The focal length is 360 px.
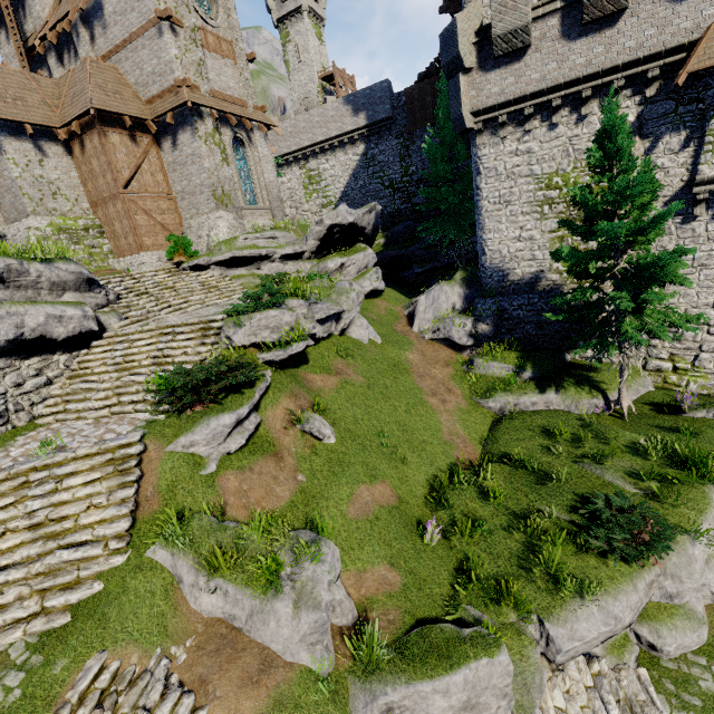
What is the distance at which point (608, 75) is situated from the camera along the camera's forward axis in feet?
43.5

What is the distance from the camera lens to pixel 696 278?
47.2ft

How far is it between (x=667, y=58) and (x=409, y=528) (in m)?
18.0

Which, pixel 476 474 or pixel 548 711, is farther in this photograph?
pixel 476 474

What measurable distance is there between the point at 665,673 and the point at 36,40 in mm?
38168

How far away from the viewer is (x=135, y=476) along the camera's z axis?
783 cm

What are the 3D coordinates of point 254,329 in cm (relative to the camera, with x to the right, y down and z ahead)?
(-332, -89, 1160)

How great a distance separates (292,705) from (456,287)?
56.9 feet

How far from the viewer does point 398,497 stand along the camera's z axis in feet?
34.9

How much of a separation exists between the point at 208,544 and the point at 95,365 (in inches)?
320

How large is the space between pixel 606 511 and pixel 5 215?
28364 millimetres

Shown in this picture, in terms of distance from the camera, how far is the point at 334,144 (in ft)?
104

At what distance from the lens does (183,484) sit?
316 inches

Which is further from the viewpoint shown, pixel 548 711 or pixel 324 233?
pixel 324 233

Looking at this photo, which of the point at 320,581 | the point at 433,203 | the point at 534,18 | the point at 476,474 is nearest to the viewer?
the point at 320,581

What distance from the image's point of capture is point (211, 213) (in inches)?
782

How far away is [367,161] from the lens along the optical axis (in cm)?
3122

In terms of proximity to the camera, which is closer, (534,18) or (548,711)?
(548,711)

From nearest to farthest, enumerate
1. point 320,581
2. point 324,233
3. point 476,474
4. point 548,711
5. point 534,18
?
point 320,581 → point 548,711 → point 476,474 → point 534,18 → point 324,233

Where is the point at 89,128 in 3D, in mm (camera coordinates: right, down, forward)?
(-13039, -11134, 17422)

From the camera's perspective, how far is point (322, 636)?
659 cm

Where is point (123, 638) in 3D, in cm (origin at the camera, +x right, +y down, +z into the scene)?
(-385, 464, 588)

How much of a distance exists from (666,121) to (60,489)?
2201 centimetres
